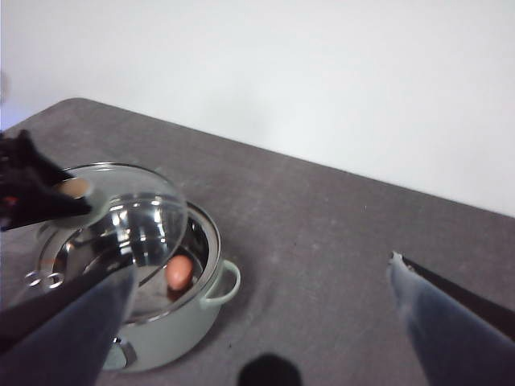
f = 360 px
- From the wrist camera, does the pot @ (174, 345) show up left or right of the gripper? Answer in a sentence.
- With respect to the fingers, the pot @ (174, 345) is located on the left.
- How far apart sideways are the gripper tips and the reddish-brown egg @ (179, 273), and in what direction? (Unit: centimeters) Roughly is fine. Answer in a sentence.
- The horizontal offset in the image from the tool tip to the reddish-brown egg @ (179, 273) is 12 centimeters to the left.
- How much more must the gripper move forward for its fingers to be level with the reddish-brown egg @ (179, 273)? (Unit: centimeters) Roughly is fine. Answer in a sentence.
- Along where the gripper points, the separation between its tips and the reddish-brown egg @ (179, 273) is 34 centimeters.
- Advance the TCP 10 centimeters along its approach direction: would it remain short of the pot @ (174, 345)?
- yes
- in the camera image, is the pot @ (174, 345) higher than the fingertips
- No.
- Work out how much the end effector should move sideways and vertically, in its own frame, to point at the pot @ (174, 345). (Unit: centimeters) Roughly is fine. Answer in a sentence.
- The alignment correction needed for the pot @ (174, 345) in the gripper's frame is 11 centimeters to the left and 28 centimeters down.
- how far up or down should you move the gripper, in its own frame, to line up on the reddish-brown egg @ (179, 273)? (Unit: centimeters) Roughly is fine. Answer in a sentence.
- The up/down offset of the reddish-brown egg @ (179, 273) from the tool axis, in the gripper's frame, is 23 centimeters down.
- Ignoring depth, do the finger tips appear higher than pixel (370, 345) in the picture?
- Yes.
